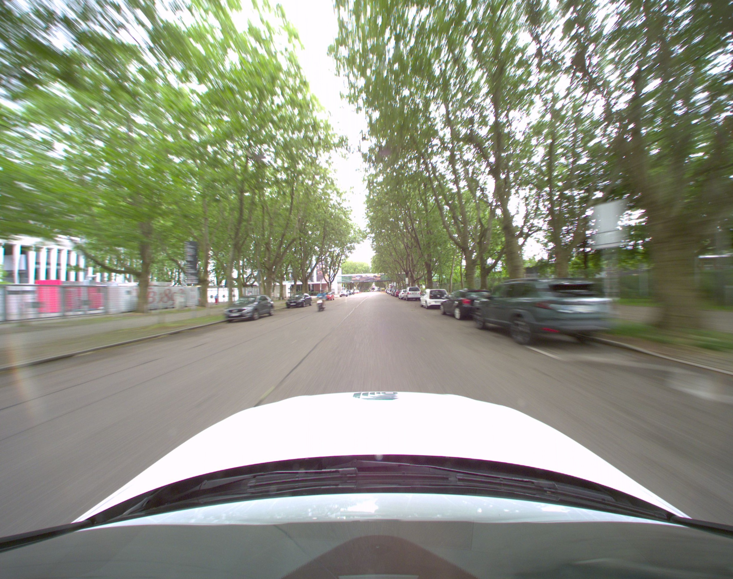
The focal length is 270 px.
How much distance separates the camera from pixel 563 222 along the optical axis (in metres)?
21.1

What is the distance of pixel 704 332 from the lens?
20.0 feet

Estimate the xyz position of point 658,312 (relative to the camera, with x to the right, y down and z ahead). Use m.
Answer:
(7.05, 0.60, 6.75)

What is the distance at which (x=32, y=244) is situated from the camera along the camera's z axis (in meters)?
17.2

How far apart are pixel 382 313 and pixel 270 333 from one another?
7229 mm

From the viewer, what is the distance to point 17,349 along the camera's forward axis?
350 inches

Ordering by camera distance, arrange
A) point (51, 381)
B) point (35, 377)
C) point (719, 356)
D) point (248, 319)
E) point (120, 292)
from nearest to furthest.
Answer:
1. point (719, 356)
2. point (51, 381)
3. point (35, 377)
4. point (248, 319)
5. point (120, 292)

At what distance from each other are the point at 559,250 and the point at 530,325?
17945 mm

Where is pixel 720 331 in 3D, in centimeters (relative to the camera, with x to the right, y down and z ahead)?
(861, 106, 676)

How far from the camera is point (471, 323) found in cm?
1125

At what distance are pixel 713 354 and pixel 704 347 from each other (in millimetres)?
395

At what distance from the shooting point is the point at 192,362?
6358 mm

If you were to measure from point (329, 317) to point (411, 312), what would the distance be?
5.05 meters

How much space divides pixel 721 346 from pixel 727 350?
15cm

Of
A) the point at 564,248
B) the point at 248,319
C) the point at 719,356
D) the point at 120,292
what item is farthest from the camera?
the point at 120,292

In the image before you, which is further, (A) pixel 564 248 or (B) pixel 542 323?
(A) pixel 564 248

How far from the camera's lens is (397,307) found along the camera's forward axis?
21.6m

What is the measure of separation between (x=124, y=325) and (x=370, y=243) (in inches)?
2281

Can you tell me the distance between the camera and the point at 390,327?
10.5 metres

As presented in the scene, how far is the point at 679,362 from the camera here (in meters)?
5.11

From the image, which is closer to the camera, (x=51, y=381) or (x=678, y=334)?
(x=51, y=381)

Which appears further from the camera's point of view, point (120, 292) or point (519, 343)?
point (120, 292)

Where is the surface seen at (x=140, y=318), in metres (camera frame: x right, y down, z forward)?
(-16.08, 2.08, 19.09)
